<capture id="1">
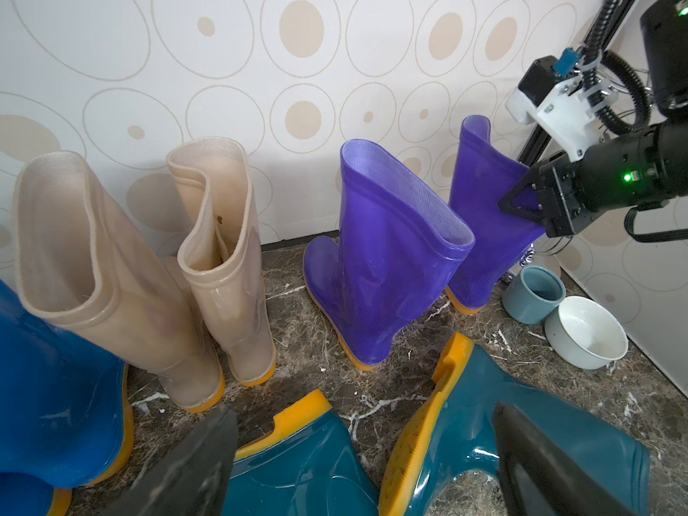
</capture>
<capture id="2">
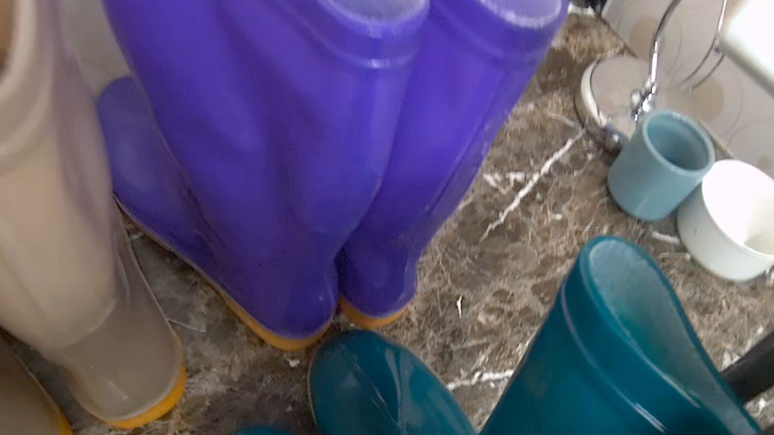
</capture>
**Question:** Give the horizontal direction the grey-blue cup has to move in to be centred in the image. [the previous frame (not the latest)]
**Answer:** Left.

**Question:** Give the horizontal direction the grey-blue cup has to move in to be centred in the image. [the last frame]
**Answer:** Left.

